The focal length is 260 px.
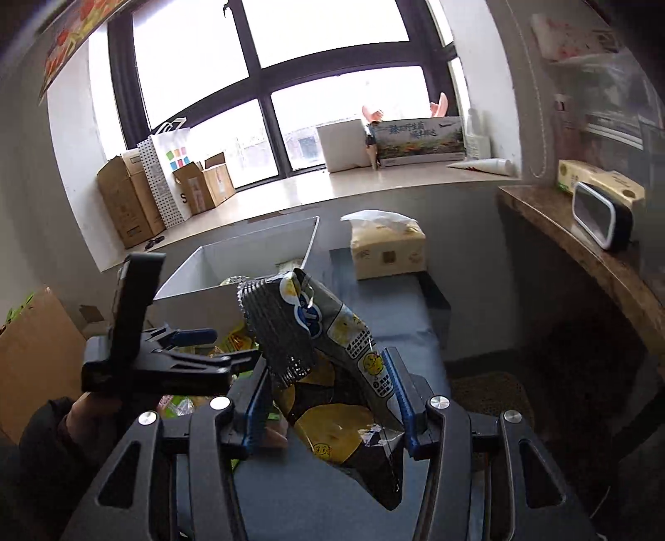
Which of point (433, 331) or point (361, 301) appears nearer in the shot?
point (433, 331)

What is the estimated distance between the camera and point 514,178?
45.6 centimetres

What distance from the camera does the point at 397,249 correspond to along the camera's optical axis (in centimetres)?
43.4

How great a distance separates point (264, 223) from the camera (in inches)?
23.20

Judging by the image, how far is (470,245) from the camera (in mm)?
559

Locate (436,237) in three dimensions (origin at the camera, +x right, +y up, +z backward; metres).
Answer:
(0.258, 0.120, -0.560)

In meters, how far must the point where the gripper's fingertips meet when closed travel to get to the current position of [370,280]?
0.359

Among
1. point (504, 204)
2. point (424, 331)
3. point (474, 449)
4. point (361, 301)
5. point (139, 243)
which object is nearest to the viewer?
point (474, 449)

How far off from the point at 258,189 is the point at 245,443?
1.046 metres

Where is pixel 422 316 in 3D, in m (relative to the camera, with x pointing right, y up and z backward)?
(0.144, -0.043, -0.366)

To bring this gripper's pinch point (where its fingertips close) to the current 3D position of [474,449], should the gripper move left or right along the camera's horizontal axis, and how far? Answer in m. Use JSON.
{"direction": "right", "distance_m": 0.047}

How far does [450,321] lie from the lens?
702mm

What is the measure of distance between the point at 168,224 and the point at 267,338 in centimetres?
104.4

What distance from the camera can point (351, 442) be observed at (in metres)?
0.093

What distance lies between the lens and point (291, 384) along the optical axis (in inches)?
3.82

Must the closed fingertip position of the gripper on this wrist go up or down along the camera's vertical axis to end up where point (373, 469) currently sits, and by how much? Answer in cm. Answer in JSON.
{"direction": "down", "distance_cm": 4.1}

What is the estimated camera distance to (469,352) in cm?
77.5

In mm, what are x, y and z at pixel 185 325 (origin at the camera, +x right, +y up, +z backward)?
(-246, -65, -391)

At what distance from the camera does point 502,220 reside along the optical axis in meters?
0.507

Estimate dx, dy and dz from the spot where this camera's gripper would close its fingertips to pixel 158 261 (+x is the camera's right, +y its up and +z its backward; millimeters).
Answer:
(-122, 56, -25)

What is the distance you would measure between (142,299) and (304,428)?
5.54 inches

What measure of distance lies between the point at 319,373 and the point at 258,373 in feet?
0.082

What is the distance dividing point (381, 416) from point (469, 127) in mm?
801

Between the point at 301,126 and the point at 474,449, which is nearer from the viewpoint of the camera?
the point at 474,449

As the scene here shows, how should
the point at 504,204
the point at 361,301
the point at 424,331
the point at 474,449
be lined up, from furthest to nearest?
the point at 504,204 > the point at 361,301 > the point at 424,331 > the point at 474,449

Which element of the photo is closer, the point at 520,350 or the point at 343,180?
the point at 343,180

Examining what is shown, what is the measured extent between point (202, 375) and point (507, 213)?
0.672 meters
